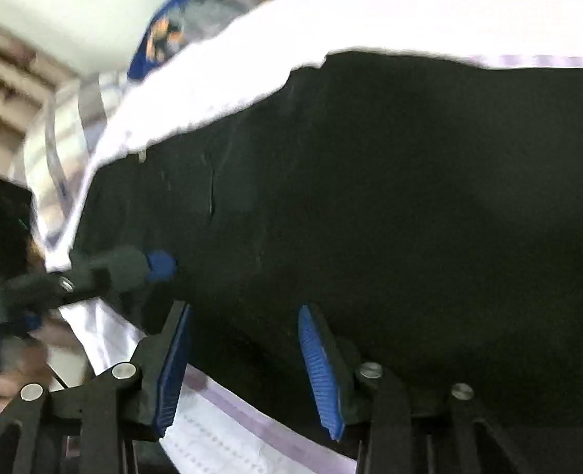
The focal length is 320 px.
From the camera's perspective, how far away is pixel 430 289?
139mm

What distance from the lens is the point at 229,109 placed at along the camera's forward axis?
313 mm

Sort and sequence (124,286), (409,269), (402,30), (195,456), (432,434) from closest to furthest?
(432,434), (124,286), (409,269), (195,456), (402,30)

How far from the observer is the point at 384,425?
0.062m

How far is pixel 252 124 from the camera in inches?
9.24

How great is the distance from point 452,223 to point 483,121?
6.0 cm

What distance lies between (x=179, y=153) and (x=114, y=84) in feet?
1.857

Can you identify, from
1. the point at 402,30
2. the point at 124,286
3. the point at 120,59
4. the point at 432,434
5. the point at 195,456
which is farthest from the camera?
the point at 120,59

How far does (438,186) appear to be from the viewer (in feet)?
0.489

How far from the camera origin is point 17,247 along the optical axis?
16.2 cm

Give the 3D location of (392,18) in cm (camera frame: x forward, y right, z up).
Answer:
(22.4, 9.7, 18.8)

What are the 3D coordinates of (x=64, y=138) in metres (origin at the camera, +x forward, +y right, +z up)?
(0.592, -0.530, 0.235)

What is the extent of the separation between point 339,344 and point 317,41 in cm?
28.5

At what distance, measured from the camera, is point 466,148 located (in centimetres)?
14.4

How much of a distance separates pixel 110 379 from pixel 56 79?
1232 millimetres

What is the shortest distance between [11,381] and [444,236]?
25.3cm

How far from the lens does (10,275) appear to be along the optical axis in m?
0.151

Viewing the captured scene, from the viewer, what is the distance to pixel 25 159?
619 mm

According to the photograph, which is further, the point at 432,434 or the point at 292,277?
the point at 292,277

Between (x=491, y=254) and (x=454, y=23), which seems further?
(x=454, y=23)

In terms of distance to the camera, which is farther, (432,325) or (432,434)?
(432,325)

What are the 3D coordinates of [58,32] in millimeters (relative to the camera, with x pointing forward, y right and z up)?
(649, -708, 654)

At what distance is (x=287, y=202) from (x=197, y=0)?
41.9 centimetres
